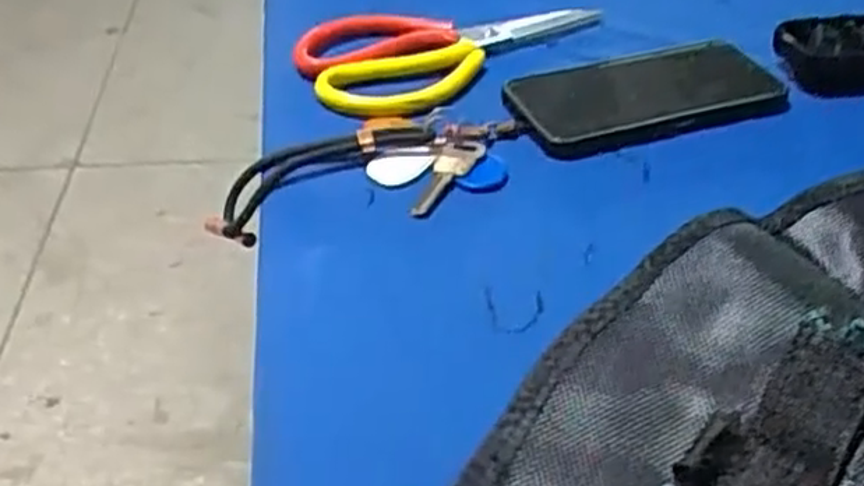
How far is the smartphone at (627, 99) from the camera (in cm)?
53.8
